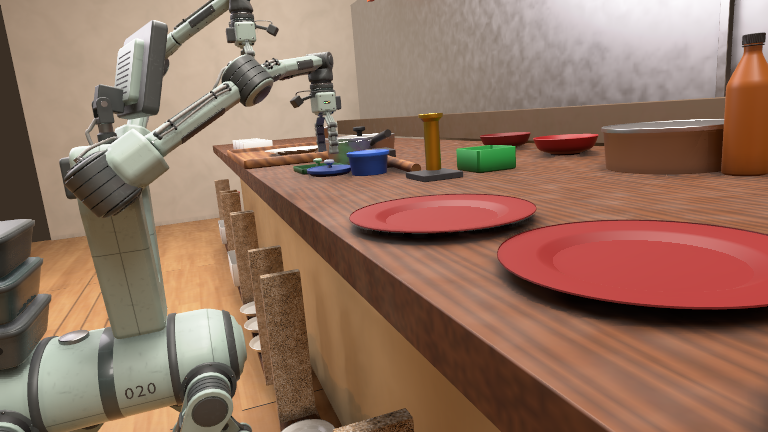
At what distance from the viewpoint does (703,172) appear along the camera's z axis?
936 mm

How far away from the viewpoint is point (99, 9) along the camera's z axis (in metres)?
5.264

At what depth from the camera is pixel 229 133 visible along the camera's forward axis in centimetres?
592.9

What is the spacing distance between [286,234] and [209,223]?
3704 millimetres

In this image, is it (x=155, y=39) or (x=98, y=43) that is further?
(x=98, y=43)

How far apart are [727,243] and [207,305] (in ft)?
9.913

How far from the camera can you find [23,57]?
5.096m

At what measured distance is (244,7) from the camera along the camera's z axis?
132.6 centimetres

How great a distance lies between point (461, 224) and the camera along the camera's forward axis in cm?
65.4

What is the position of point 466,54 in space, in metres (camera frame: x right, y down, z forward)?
(0.482, -0.944, 2.906)

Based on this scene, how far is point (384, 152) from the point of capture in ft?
4.264

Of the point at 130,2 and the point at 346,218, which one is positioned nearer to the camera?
the point at 346,218

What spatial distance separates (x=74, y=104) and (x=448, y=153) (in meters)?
5.101

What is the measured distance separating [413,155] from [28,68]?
518.8cm

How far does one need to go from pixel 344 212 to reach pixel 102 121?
59.0cm

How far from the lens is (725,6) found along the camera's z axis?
149.0 centimetres

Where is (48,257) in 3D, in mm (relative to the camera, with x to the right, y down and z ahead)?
(-3151, 390, 4671)

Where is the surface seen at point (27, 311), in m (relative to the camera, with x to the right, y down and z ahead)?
(-0.752, 0.202, 1.049)

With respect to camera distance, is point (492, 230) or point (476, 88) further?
point (476, 88)

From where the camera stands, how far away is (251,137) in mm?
6027

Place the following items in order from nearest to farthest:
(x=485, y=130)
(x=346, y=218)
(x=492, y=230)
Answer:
(x=492, y=230)
(x=346, y=218)
(x=485, y=130)

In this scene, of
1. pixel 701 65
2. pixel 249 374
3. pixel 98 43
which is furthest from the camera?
pixel 98 43

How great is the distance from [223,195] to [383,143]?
218.6 cm
